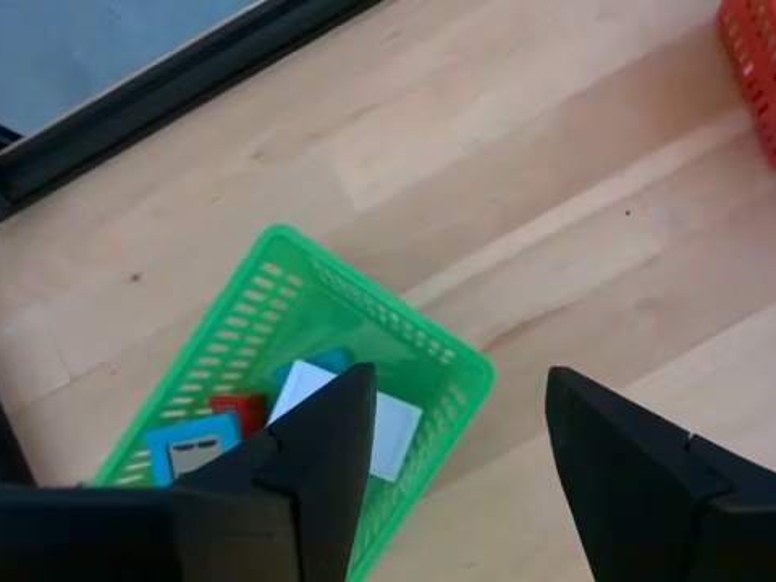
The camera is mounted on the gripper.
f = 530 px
1. What side-to-side motion aligns the claw with the green basket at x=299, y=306? Answer in centimeters. Digits only. Use signs: + is left.
6.7
2. Which way and how far, on each of its three axes, should the hand travel to reach the red plug-shaped block at x=246, y=404? Answer in centimeters. Digits only. Positive means left and down and forward.
(8.5, 7.3, 11.0)
3. Along the gripper's forward direction, how far do the fingertips have left to the green basket? Answer in centimeters. Digits only.
15.3
